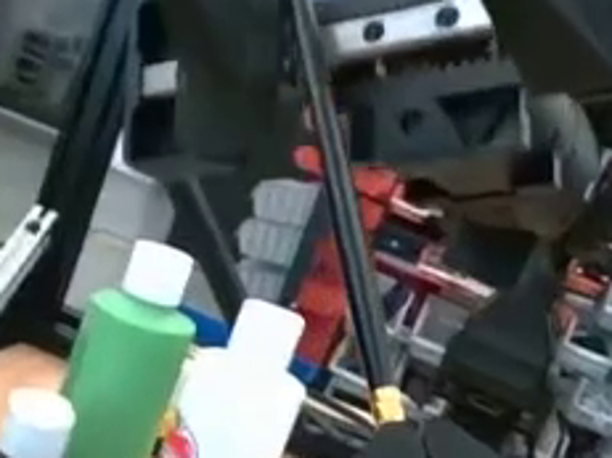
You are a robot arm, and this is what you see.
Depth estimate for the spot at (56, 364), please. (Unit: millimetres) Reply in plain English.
The z-distance from the camera to the spot at (56, 364) is 664 millimetres.
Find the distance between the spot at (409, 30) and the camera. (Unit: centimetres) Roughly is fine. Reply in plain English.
The spot at (409, 30) appears at a camera distance of 23 centimetres.
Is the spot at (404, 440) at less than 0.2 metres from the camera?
yes
